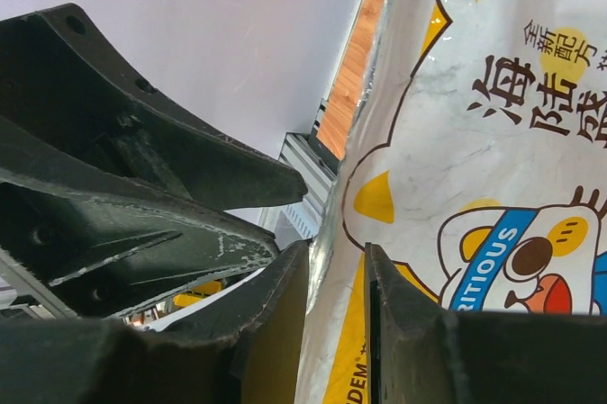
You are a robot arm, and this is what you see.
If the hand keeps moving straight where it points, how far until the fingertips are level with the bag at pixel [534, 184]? approx. 42 millimeters
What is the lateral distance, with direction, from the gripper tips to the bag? 94 millimeters right
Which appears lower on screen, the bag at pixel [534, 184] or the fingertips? the fingertips
